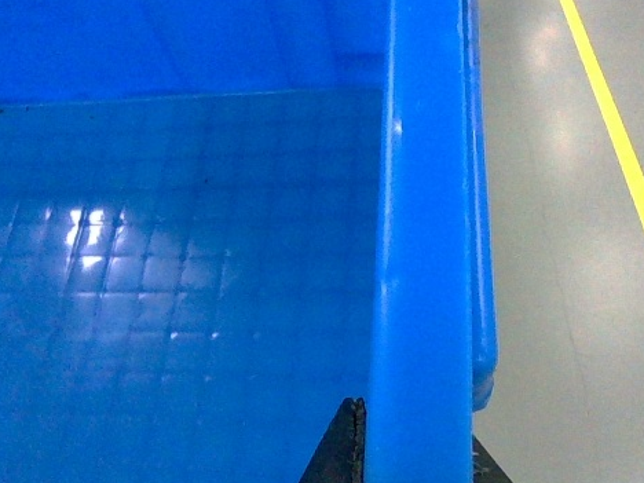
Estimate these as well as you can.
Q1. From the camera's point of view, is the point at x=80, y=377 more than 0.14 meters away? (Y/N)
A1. Y

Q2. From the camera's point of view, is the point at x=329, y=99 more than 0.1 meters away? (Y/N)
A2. Y

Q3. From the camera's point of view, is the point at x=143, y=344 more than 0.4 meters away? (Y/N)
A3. N

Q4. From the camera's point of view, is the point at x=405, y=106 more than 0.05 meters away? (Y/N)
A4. Y

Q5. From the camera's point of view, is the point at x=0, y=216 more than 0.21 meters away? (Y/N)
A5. Y

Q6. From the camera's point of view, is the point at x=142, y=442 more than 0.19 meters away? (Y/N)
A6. Y

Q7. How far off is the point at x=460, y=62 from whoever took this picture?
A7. about 0.108 meters

